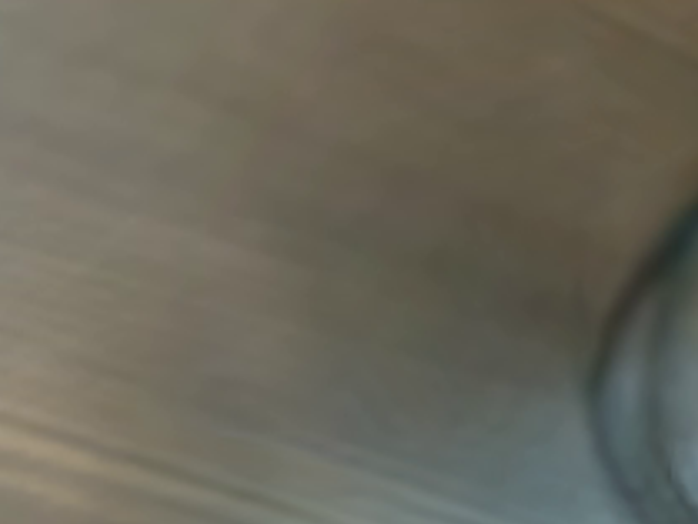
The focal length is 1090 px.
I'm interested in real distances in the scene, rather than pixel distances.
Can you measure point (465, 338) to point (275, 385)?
~0.047m
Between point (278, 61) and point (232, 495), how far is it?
It comes to 0.098m.
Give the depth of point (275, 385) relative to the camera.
Its depth is about 0.245m.
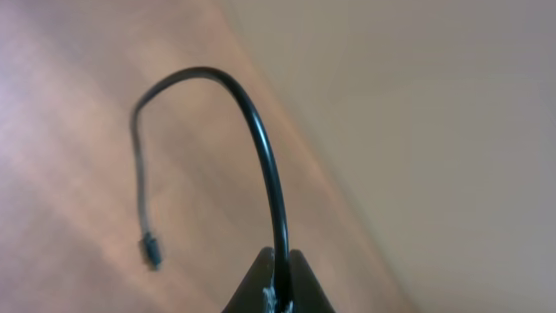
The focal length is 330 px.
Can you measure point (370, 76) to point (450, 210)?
~0.307m
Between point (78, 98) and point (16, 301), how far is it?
It comes to 0.193m.
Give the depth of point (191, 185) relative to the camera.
Its depth is about 0.420m.
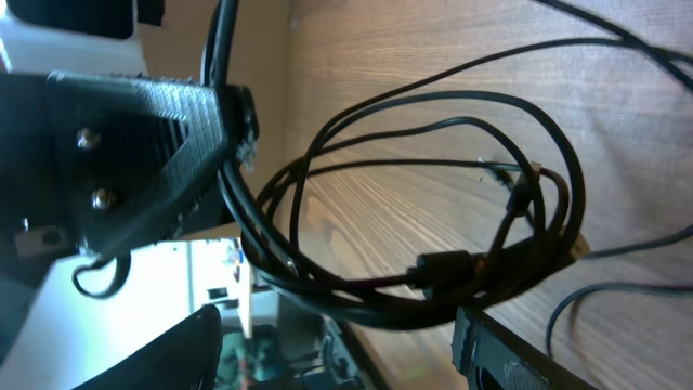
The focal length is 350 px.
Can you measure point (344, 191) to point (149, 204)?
~0.422m
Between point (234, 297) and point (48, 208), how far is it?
It comes to 2.650m.
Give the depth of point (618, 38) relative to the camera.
Its depth is about 0.189m.
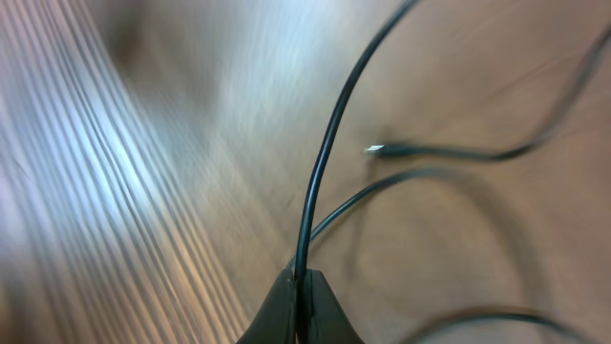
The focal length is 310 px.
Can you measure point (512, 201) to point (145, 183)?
~0.205m
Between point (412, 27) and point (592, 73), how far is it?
It comes to 0.093m.
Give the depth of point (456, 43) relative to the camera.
Its depth is about 0.166m.
